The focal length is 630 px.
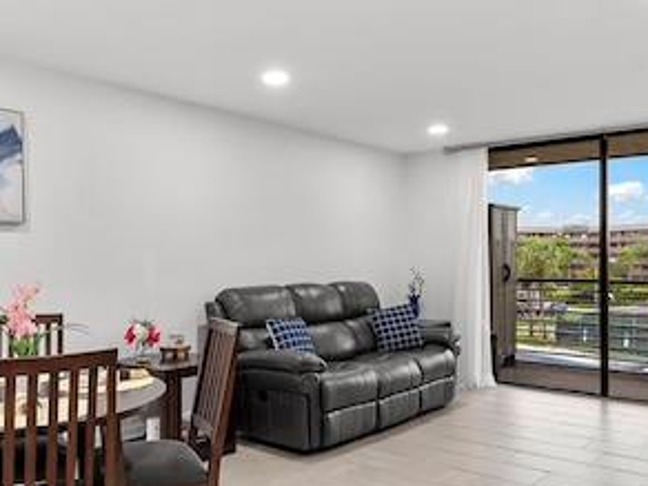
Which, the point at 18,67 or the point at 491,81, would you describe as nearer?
the point at 18,67

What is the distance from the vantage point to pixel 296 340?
4904 mm

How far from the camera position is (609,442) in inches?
182

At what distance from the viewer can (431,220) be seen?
711cm

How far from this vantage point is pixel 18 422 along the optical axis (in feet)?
6.42

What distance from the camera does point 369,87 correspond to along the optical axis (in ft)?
14.8

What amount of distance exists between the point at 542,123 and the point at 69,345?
14.0ft

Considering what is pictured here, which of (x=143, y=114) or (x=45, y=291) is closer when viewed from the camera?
(x=45, y=291)

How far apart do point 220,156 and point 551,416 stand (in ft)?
11.4

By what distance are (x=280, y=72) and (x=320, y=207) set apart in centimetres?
222

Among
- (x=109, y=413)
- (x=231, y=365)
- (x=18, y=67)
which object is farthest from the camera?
(x=18, y=67)

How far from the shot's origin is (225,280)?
200 inches

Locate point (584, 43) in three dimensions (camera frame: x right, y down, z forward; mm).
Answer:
(1422, -1095, 3637)

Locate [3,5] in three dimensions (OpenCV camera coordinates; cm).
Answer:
(-151, -111, 291)

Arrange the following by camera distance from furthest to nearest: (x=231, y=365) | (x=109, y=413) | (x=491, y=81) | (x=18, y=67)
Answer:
(x=491, y=81)
(x=18, y=67)
(x=231, y=365)
(x=109, y=413)

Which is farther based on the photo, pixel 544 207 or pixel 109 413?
pixel 544 207

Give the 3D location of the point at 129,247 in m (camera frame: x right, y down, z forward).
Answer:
(-1.35, 0.03, 4.30)

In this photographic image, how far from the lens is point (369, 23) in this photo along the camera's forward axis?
3.29 metres

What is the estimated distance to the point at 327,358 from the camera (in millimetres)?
5336

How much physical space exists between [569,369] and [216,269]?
179 inches

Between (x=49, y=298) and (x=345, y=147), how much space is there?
355 cm

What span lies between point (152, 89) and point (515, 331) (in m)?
5.11

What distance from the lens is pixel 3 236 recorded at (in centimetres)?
358
